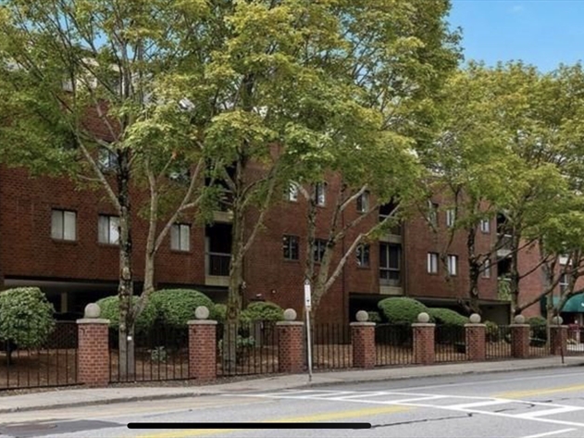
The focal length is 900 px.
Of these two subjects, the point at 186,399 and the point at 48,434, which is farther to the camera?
the point at 186,399

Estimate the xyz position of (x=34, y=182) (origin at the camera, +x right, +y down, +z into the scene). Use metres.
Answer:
(-8.52, -1.20, 29.60)

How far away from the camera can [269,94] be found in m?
21.2

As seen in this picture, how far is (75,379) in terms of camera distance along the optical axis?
2146cm

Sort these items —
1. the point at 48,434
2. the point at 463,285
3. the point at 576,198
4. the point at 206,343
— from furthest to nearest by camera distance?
the point at 463,285, the point at 576,198, the point at 206,343, the point at 48,434

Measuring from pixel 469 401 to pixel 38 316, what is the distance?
425 inches

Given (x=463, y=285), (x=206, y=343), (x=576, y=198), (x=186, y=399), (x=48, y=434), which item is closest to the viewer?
(x=48, y=434)

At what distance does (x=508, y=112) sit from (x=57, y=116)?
17994 mm

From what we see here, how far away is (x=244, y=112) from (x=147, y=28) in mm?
2949

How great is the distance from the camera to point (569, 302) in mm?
57613

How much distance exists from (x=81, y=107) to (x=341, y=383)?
9887 mm

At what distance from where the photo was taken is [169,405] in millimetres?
17734

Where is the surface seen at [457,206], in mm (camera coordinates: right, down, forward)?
(6124, -446, 33830)

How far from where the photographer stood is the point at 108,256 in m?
31.8

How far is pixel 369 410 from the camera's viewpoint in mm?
15777

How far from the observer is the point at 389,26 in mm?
24134

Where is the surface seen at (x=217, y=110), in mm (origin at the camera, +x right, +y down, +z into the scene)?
(-1809, -2645, 22033)

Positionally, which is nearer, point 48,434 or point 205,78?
point 48,434

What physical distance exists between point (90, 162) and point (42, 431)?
10646mm

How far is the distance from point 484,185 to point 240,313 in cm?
855

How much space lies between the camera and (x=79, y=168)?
23.8 m

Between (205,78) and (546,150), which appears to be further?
(546,150)

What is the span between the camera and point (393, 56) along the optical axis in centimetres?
2409
